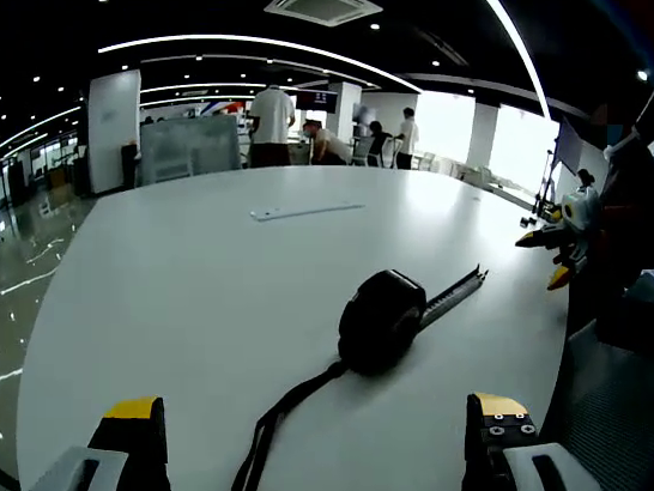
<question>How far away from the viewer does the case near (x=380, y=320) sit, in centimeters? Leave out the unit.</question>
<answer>20.0</answer>
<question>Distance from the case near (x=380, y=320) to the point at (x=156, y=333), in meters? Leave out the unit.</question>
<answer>0.234</answer>
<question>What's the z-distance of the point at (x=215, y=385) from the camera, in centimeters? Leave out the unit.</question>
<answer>18.2</answer>
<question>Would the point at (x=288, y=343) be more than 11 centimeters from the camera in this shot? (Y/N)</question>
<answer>Y</answer>
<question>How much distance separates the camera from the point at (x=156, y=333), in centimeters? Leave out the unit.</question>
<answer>21.9</answer>
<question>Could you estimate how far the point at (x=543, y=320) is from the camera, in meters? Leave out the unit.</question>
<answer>0.304</answer>
